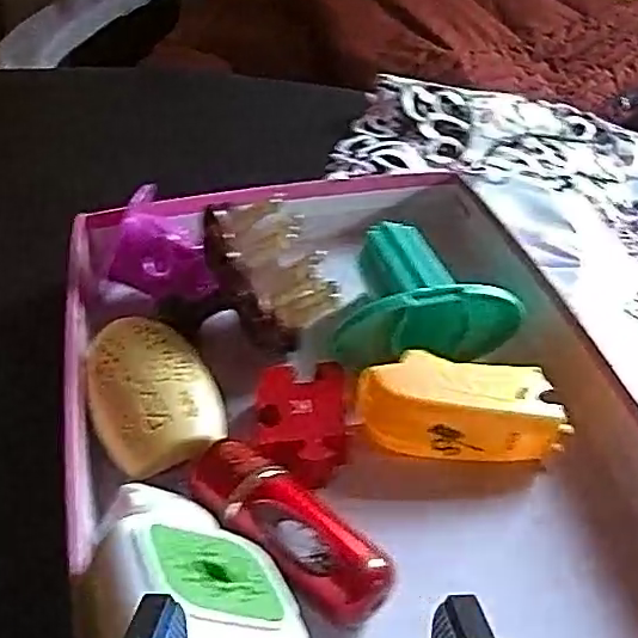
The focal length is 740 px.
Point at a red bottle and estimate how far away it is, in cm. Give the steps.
Location: (333, 566)
Endpoints: (206, 449), (377, 607)
Span in pixels = √((377 - 206)² + (607 - 449)²) = 233 px
Actual span ≈ 7.1 cm
Distance from the camera = focal length × actual span / span in pixels = 740 × 7.1 / 233 = 22.5 cm
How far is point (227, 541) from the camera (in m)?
0.20
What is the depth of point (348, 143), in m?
0.43
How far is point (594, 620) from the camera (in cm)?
21.5
